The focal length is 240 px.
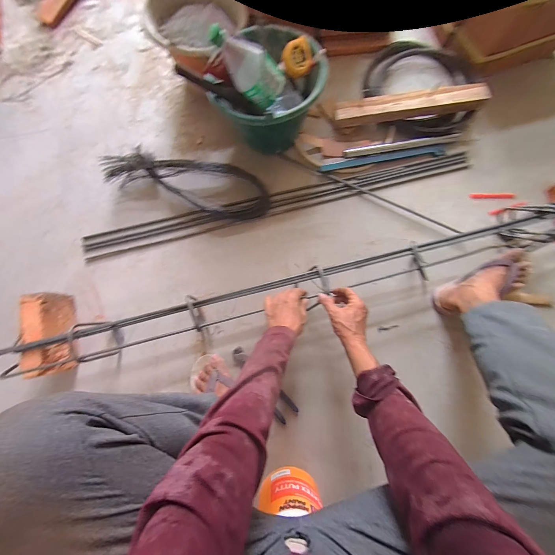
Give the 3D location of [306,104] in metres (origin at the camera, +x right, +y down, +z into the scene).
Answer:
(0.065, -0.395, 0.545)

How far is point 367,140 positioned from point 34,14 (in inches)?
47.74

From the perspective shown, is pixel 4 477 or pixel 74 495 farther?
pixel 74 495

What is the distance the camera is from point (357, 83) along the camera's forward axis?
75.8cm

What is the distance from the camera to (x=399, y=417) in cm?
33.4

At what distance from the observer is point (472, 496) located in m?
0.25

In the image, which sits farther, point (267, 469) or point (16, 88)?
point (16, 88)

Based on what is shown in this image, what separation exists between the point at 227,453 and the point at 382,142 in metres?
0.83

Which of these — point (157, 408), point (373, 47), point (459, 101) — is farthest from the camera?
point (373, 47)

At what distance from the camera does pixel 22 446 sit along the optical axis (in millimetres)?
182

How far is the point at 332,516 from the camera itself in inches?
13.57

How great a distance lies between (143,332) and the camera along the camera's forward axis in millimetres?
633

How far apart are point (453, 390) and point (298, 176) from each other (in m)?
0.70

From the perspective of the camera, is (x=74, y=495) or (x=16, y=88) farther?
(x=16, y=88)

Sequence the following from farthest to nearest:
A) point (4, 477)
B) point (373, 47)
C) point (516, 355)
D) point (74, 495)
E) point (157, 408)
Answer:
point (373, 47), point (516, 355), point (157, 408), point (74, 495), point (4, 477)

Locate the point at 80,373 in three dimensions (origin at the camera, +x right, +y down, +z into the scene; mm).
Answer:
(-511, 250, 619)

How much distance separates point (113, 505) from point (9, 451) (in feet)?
0.32

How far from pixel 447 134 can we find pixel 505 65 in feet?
0.74

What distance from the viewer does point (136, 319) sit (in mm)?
525

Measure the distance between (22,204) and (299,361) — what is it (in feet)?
3.06

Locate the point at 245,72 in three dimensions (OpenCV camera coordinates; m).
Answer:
(-0.068, -0.431, 0.503)

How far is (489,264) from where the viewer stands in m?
0.59

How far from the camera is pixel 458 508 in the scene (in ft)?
0.80
